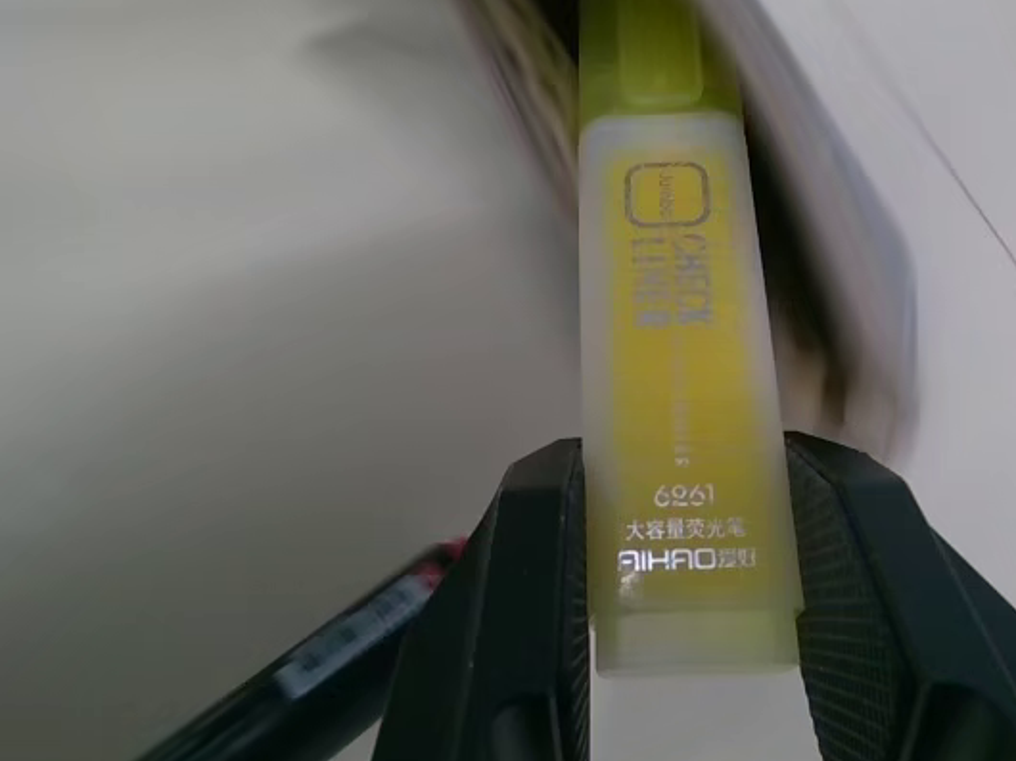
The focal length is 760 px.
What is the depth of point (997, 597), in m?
0.065
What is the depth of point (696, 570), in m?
0.083
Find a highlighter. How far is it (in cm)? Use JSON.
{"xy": [692, 541], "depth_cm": 8.4}
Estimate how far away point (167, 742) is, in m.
0.115
